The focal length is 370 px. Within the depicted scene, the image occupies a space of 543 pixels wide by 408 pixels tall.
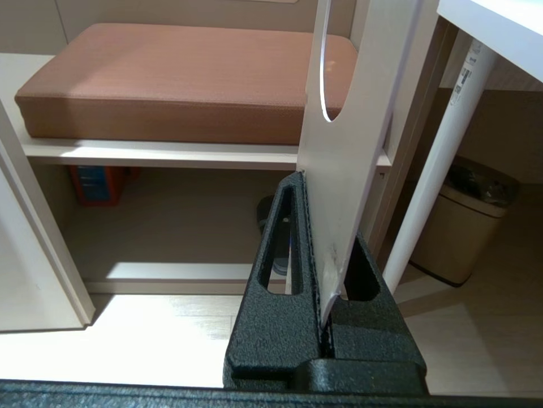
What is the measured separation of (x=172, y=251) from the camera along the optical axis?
0.987 meters

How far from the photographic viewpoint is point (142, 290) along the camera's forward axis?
3.098 feet

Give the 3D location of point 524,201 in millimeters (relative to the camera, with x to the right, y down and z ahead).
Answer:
(917, -10, 1321)

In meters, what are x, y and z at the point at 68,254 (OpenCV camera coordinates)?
(-0.423, 0.105, 0.759)

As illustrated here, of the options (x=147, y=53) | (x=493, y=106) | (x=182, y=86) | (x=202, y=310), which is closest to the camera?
(x=182, y=86)

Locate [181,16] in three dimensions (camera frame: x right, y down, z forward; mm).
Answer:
(-242, -502, 982)

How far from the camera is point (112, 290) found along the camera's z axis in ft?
3.083

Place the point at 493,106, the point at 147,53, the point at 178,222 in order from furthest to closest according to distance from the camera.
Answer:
the point at 493,106 > the point at 178,222 > the point at 147,53

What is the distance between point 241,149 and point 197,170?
541mm

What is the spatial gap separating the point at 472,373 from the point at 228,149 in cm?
75.7

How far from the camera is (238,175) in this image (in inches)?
47.77

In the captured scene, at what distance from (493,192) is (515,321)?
0.375 metres

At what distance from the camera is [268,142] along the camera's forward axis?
0.726 m

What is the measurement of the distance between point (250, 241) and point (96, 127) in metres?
0.494

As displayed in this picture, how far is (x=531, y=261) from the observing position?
1117 millimetres

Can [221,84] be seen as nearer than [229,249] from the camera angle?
Yes

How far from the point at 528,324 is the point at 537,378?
0.147 m

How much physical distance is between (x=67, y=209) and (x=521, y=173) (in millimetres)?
1584

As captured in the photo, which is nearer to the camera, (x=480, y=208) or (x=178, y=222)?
(x=480, y=208)

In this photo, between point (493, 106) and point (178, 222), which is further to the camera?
point (493, 106)

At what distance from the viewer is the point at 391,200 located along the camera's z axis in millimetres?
753

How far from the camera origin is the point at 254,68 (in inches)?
30.67

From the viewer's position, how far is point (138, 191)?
114.1 centimetres
